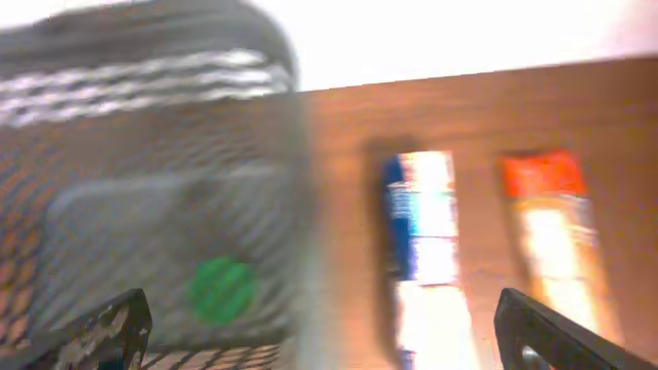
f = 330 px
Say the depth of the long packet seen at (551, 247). The long packet seen at (551, 247) lies at roughly 398 millimeters from the camera.
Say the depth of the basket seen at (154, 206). The basket seen at (154, 206) lies at roughly 451 millimeters from the camera.
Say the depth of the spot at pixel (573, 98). The spot at pixel (573, 98) lies at roughly 484 millimeters from the camera.
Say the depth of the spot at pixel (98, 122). The spot at pixel (98, 122) lies at roughly 501 millimeters from the camera.
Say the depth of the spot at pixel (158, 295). The spot at pixel (158, 295) lies at roughly 420 millimeters from the camera.
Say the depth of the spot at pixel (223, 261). The spot at pixel (223, 261) lies at roughly 425 millimeters from the camera.
